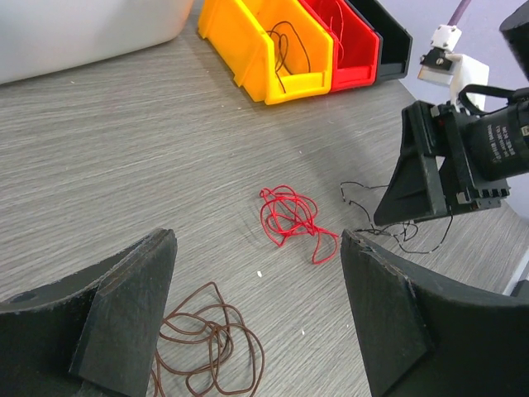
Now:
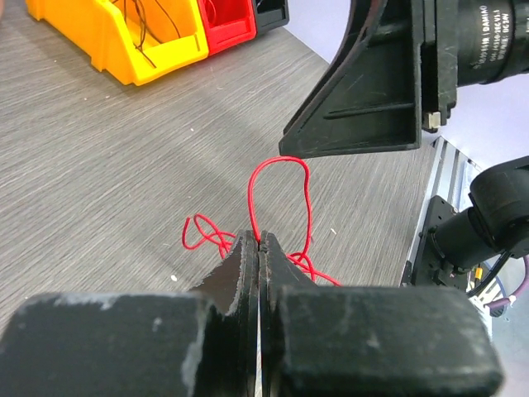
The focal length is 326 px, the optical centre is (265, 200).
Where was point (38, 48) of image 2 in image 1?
[198, 59]
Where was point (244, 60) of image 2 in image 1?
[356, 102]
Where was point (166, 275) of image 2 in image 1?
[254, 269]
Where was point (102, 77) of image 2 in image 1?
[239, 91]
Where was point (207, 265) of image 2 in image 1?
[289, 272]
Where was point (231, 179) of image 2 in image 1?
[324, 205]
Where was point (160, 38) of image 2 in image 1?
[291, 70]
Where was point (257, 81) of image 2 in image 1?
[365, 123]
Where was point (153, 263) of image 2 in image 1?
[245, 255]
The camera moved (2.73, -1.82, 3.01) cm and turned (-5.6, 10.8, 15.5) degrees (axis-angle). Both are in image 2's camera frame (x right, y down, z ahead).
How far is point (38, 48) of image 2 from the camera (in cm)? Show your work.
Match in image 1: (198, 59)
Lens distortion: small
Without the rotation = (198, 59) rotated by (5.6, -10.8, -15.5) degrees = (81, 43)
Parallax in x = 81 − 38 = 43 px
Pixels from centre = 81 − 265 = -184 px
Depth = (focal length × move right − pixels from centre × move ahead) ÷ parallax = (326 × 2.73 − (-184) × 3.01) ÷ 43 = (889.98 − (-553.84)) ÷ 43 = 1443.82 ÷ 43 = 33.6 cm
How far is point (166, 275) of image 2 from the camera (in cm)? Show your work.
Match in image 1: (254, 269)
Lens distortion: small
Without the rotation = (254, 269) rotated by (5.6, -10.8, -15.5) degrees = (208, 246)
Parallax in x = 208 − 166 = 42 px
Pixels from centre = 208 − 265 = -57 px
Depth = (focal length × move right − pixels from centre × move ahead) ÷ parallax = (326 × 2.73 − (-57) × 3.01) ÷ 42 = (889.98 − (-171.57)) ÷ 42 = 1061.55 ÷ 42 = 25.3 cm
